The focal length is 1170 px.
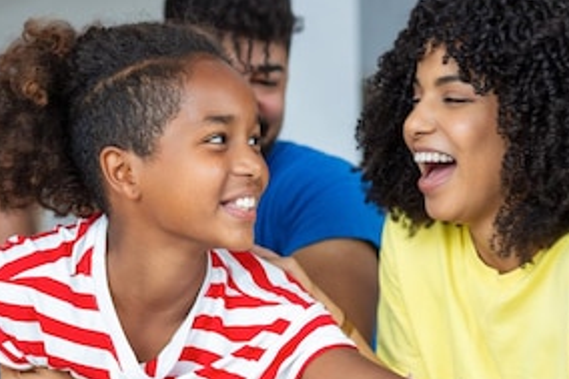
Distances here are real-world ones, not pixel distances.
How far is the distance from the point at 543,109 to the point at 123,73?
490 millimetres

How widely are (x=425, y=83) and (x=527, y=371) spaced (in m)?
0.37

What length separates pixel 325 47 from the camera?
5.09 m

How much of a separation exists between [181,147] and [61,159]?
0.23 metres

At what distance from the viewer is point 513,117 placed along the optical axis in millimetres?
1367

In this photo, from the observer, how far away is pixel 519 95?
136 cm

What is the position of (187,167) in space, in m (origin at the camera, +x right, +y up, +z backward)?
(-0.11, 0.02, -1.29)

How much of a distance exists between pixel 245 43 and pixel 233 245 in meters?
0.68

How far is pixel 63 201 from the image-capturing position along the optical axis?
4.88 feet

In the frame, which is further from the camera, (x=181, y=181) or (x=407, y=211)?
(x=407, y=211)

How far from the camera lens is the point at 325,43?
5083mm

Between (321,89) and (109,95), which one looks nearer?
(109,95)

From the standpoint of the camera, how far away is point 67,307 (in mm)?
1306

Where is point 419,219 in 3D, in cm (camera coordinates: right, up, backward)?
(17, -4, -151)

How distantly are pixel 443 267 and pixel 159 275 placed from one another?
1.21 ft

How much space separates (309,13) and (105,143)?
376 cm

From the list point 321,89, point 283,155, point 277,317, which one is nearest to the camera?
point 277,317

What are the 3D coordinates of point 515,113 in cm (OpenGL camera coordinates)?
(27, 9, -137)

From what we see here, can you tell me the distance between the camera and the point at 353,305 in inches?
63.6

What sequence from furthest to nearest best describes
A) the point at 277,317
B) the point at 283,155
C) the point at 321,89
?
the point at 321,89 → the point at 283,155 → the point at 277,317

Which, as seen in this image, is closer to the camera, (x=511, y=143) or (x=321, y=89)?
(x=511, y=143)

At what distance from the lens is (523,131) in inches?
54.1

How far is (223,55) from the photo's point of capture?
4.66 ft
